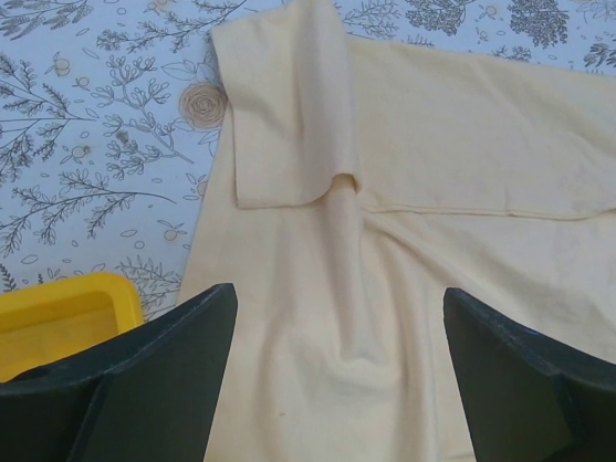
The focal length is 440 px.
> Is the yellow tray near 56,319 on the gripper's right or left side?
Hmm, left.
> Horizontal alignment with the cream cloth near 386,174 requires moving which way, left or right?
right
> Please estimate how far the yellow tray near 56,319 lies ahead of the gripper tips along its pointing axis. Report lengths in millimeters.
The yellow tray near 56,319: 62 millimeters.
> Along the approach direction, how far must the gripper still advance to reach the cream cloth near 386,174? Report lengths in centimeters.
Still 18 centimeters.
